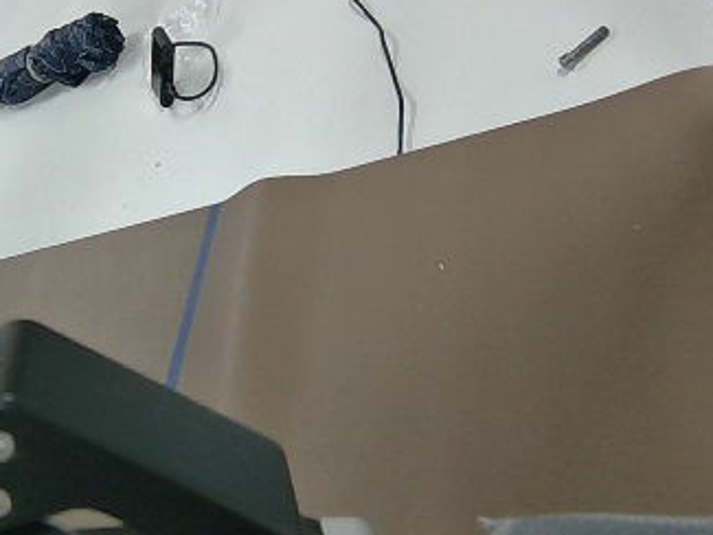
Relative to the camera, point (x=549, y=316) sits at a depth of 54.2 centimeters.
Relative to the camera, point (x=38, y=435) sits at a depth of 17.0 centimeters.
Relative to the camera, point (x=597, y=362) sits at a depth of 51.4 centimeters.
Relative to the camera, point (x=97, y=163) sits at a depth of 106.6 centimeters.
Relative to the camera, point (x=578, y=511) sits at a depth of 48.0 centimeters.
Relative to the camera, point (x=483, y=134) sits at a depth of 63.5 centimeters.
